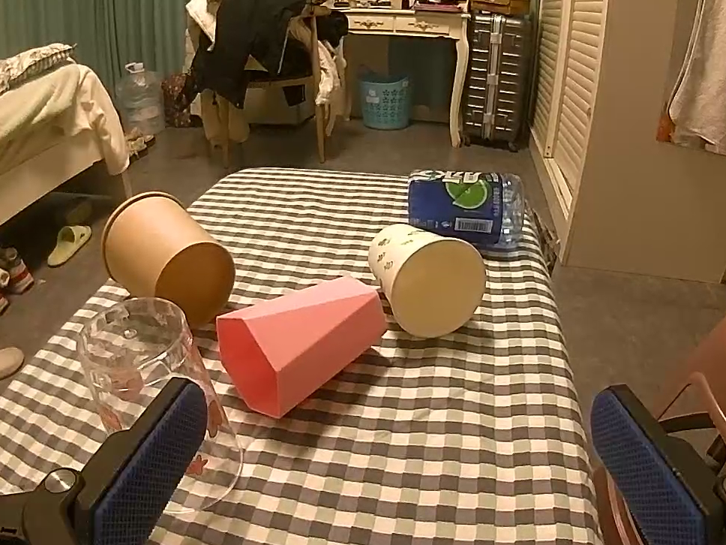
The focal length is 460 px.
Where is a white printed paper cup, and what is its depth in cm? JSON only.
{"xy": [428, 280], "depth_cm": 30.0}
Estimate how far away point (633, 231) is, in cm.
127.8
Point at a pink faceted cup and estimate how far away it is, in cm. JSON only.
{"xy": [301, 344], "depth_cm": 23.9}
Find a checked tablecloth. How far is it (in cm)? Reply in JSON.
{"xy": [402, 460], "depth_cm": 23.0}
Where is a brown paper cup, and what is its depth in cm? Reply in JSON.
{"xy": [169, 257], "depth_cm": 27.7}
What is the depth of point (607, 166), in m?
1.19
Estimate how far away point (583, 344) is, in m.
1.07
